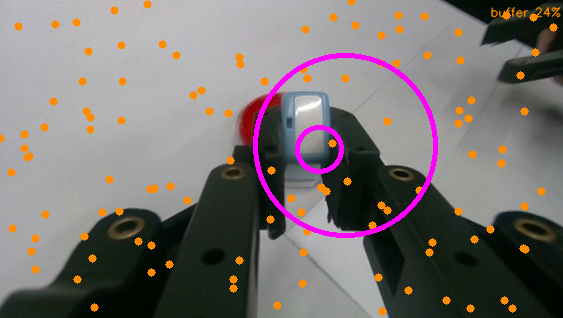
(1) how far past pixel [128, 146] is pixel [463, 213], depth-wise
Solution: 1.2 inches
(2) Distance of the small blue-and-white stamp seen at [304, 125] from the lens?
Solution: 4.0 inches
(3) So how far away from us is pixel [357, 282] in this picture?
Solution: 7.1 inches
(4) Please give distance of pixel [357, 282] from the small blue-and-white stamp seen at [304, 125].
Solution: 4.9 inches
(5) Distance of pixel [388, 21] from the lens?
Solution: 14.7 inches
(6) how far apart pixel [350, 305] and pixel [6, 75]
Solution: 11.1 inches
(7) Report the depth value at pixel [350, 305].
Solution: 6.8 inches
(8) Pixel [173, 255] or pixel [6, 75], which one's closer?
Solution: pixel [173, 255]
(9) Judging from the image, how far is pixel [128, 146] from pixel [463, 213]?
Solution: 10.1 inches
